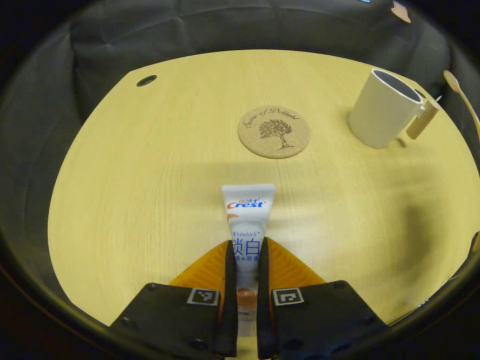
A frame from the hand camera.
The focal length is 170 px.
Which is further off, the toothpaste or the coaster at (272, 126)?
the coaster
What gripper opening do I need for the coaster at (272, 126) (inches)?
3.7 inches
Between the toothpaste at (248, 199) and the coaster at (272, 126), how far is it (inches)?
4.8 inches
